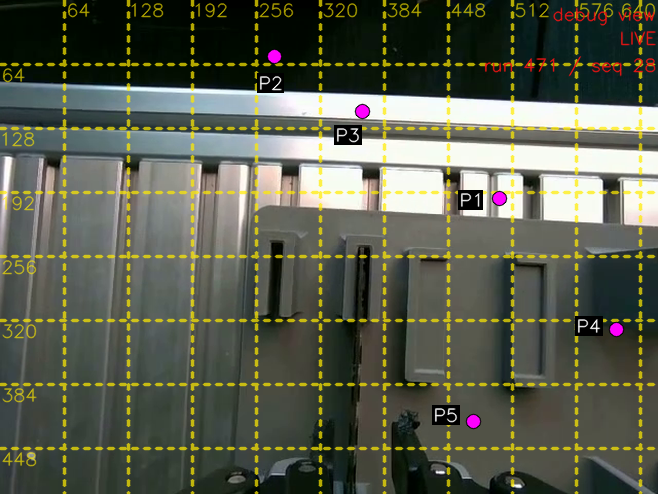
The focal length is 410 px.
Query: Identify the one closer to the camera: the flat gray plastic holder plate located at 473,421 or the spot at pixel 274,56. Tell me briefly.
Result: I'd say the flat gray plastic holder plate located at 473,421.
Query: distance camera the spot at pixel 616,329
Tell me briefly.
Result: I'd estimate 0.190 m.
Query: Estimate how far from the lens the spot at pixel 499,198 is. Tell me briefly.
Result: Approximately 0.198 m.
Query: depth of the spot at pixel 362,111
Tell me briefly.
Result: Approximately 0.198 m.
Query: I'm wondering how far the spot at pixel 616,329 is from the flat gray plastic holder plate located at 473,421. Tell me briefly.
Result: That's roughly 0.081 m.
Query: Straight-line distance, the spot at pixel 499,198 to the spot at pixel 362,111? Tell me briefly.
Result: About 0.079 m.
